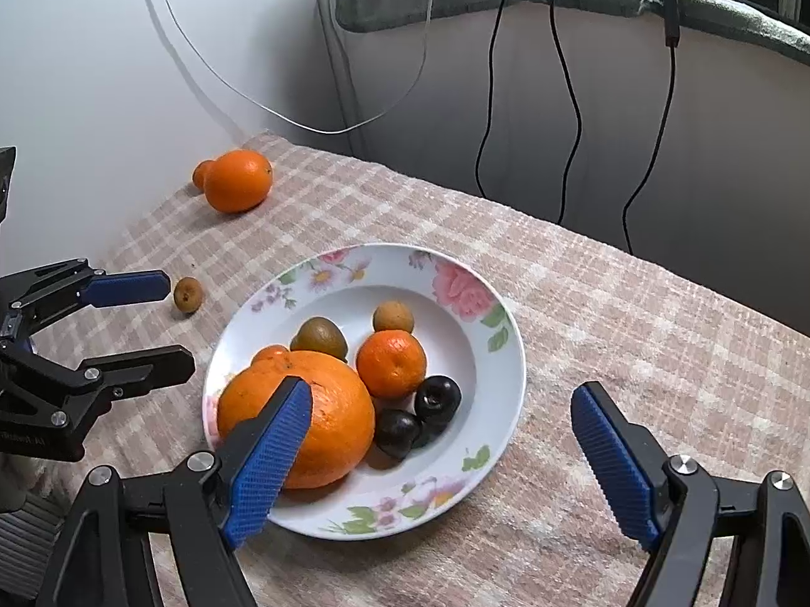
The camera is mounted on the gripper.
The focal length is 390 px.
Could you check which is nearer to the camera, the flowered plate or the small dark wrinkled fruit at x=396, y=429?
small dark wrinkled fruit

Determine whether the dark round fruit at x=437, y=399 is narrower than 3.7 centimeters. Answer yes or no.
Yes

The large orange at x=239, y=178 — depth in centimetres? Round it. Number only.
33

